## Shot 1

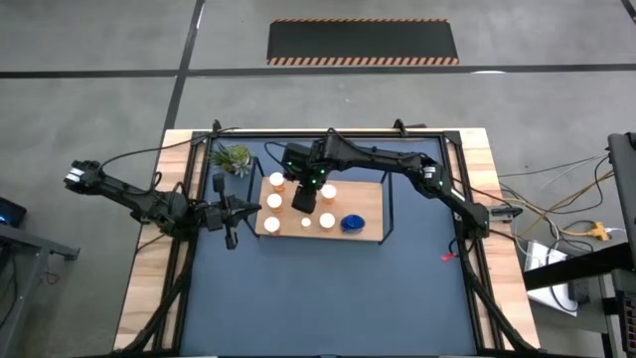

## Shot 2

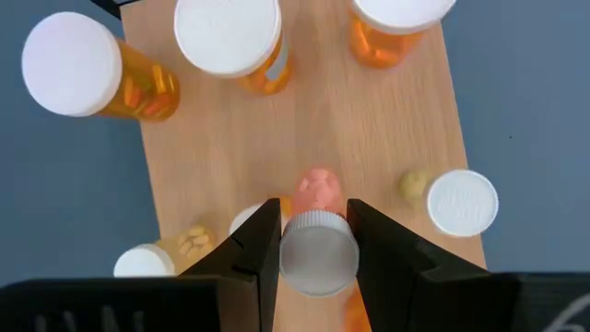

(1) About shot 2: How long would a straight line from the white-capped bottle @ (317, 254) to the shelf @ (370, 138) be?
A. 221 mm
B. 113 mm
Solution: B. 113 mm
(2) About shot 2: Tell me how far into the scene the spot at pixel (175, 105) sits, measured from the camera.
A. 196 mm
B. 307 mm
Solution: A. 196 mm
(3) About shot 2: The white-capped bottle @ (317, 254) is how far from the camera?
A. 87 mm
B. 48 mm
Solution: A. 87 mm
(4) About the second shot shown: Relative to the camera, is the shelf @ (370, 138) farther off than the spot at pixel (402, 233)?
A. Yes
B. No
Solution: A. Yes
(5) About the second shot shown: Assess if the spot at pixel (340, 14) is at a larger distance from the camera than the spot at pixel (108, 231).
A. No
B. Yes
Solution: A. No
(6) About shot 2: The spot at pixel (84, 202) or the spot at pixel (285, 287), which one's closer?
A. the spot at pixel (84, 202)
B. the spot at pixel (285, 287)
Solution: B. the spot at pixel (285, 287)
